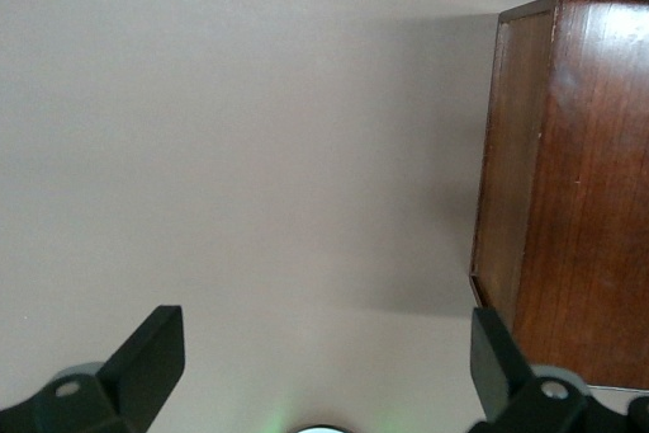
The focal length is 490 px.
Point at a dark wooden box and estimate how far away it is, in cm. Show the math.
Location: (616, 253)
Edge pixels: (612, 385), (636, 0)
Size in pixels = sqrt((636 - 612)^2 + (385 - 0)^2) = 386 px
True size: about 33.7 cm
Distance from the camera = focal length * true size / size in pixels = 490 * 33.7 / 386 = 42.8 cm
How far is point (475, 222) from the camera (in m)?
0.64
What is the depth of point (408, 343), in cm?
68.4
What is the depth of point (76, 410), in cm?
9.7
